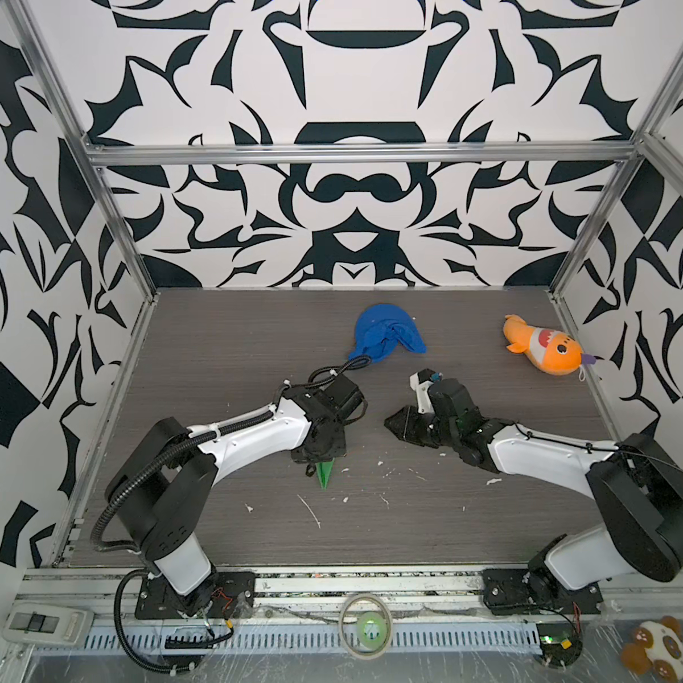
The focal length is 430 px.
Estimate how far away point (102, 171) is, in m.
0.990
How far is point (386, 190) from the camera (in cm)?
105.7
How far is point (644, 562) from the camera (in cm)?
45.9
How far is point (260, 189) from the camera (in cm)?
104.2
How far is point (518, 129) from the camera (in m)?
0.947
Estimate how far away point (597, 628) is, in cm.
72.4
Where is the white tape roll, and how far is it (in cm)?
(341, 634), 70.3 cm
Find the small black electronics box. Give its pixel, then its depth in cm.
(561, 644), 71.6 cm
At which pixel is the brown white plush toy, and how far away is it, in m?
(658, 648), 0.682 m
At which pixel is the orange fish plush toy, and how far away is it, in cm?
(555, 352), 99.8 cm
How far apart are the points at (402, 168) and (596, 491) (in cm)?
78.8
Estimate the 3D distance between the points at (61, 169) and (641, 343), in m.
1.303
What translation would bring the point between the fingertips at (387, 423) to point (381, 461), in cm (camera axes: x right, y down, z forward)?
-1.2, 8.4, 0.8
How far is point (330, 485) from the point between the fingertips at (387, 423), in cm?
17.2
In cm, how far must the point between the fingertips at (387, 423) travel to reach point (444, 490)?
17.5
